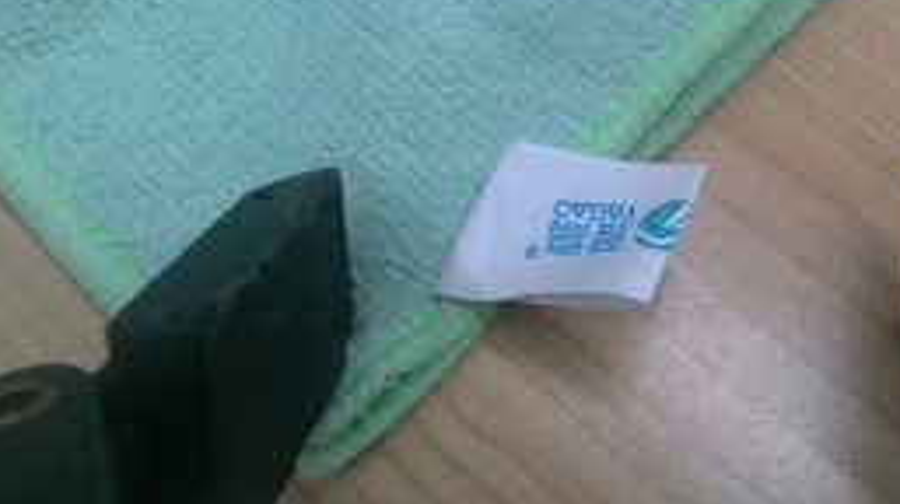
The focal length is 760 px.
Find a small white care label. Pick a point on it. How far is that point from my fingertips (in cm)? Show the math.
Where the fingertips would meet: at (626, 215), depth ≈ 11.2 cm
Small white care label: at (576, 225), depth ≈ 8.4 cm
Ahead = object depth - fingertip depth = 8.4 - 11.2 = -2.8 cm
Right of the fingertips ≈ -0.8 cm
Down from the fingertips ≈ 0.0 cm
Total distance = sqrt(ahead^2 + right^2 + down^2) = sqrt((-2.8)^2 + (-0.8)^2 + 0.0^2) = 2.9 cm
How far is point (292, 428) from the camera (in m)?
0.071
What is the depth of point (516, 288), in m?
0.084
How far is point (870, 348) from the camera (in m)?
0.101
